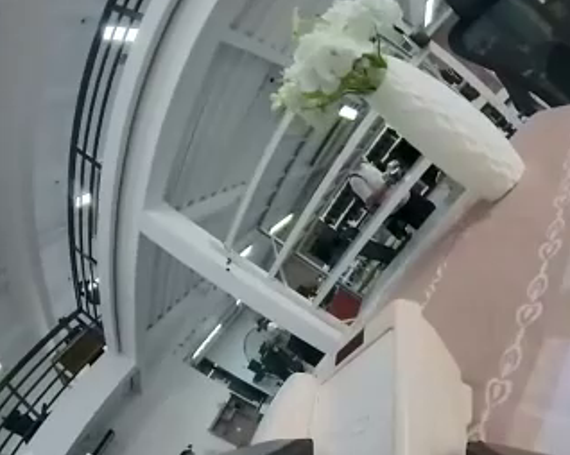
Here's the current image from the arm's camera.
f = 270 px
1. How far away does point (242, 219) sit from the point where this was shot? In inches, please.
86 in
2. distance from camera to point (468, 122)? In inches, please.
9 in
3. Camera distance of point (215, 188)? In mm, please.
3889 mm
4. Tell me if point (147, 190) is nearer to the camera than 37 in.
no
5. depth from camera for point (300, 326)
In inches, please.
84 in
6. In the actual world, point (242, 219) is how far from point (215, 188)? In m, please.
1.87 m
